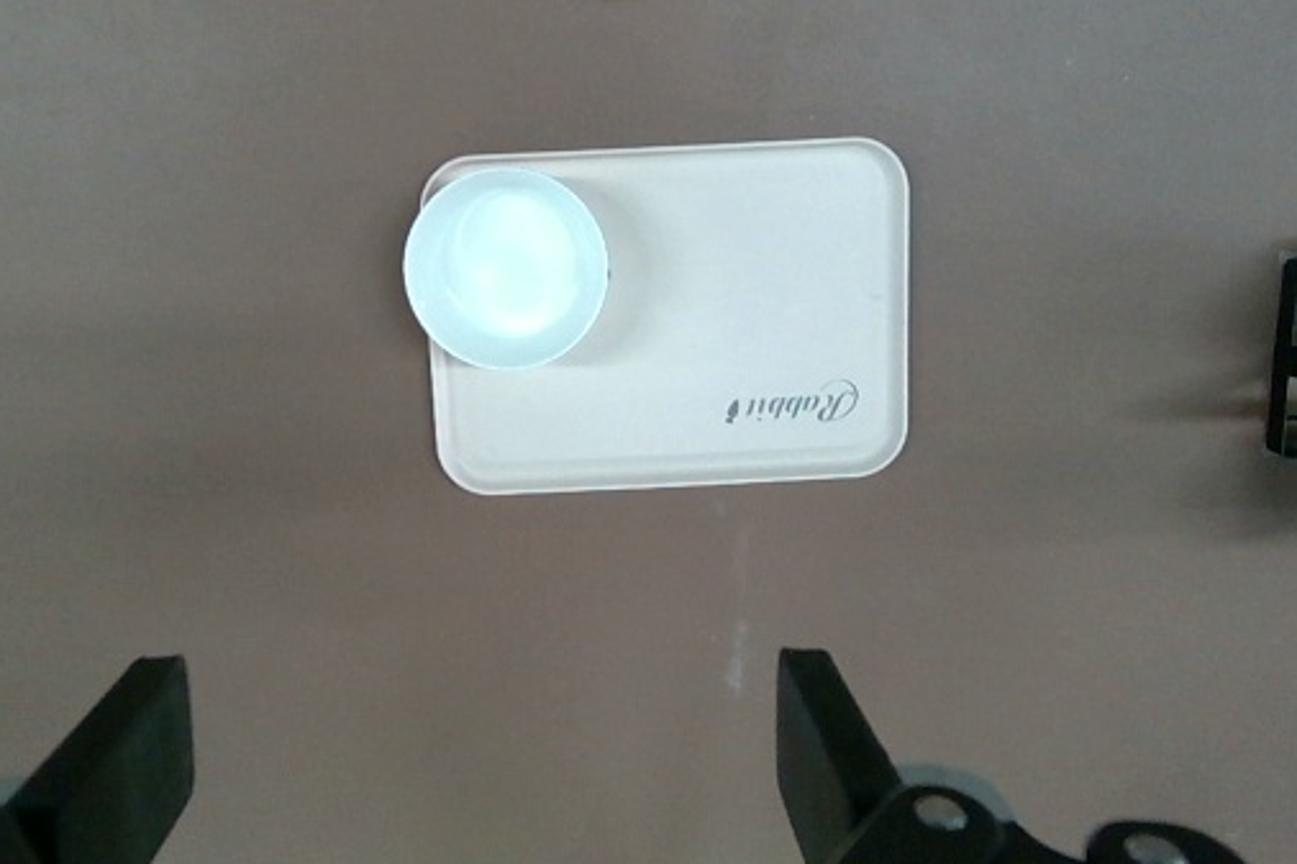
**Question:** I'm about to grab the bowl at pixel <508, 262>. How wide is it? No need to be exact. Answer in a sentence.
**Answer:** I'd say 5 inches.

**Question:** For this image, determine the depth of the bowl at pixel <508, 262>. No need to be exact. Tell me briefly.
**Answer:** 24 inches, roughly.

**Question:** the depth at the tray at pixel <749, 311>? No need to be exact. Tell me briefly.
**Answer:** Roughly 25 inches.

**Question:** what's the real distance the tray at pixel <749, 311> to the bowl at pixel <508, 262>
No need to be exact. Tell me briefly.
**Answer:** Close to 6 inches.

